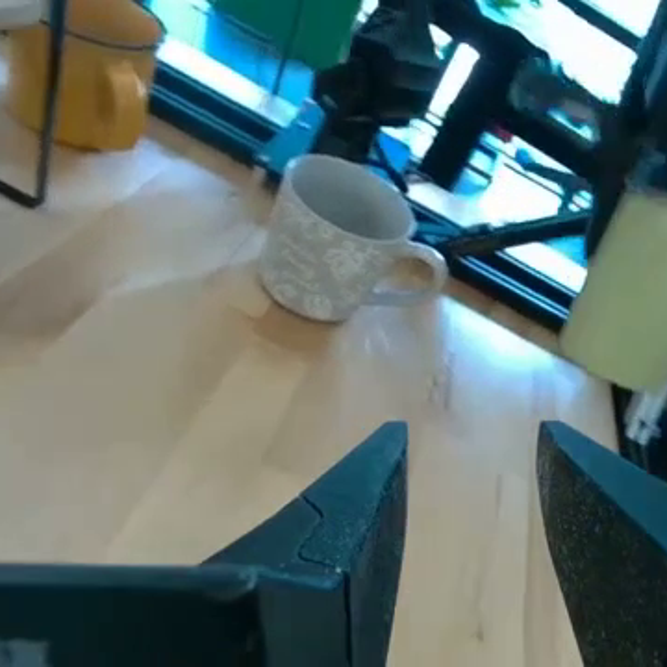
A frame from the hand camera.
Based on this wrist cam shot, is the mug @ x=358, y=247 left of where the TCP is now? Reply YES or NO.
YES
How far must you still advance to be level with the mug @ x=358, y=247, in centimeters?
Approx. 32.5 cm
